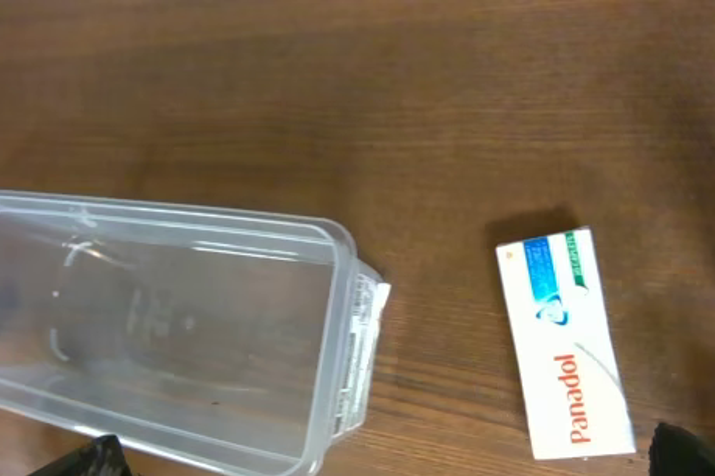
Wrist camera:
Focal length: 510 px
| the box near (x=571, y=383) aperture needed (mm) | 49 |
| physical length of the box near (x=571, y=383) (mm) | 120 |
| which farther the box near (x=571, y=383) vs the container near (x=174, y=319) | container |
